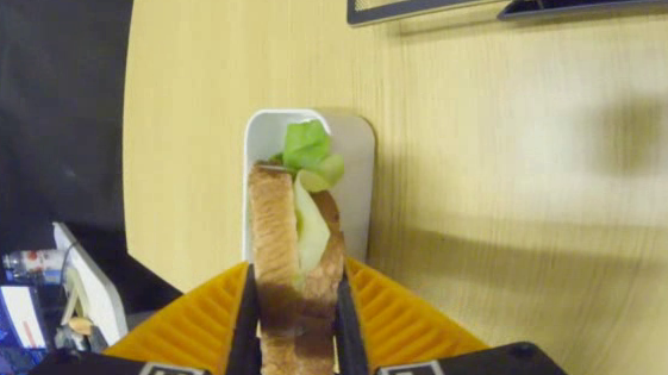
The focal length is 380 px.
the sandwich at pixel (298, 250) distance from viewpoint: 0.13 m
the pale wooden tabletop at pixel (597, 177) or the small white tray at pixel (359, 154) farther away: The small white tray
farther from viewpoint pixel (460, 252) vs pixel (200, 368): Pixel (460, 252)
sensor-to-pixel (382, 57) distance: 0.22 m
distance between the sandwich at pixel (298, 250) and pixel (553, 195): 0.13 m
